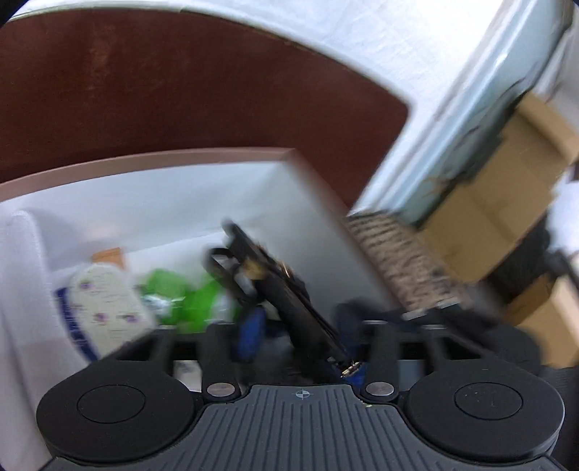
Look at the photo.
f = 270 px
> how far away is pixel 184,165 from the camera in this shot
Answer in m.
~0.206 metres
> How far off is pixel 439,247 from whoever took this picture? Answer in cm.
~108.5 centimetres
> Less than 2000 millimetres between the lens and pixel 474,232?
Yes
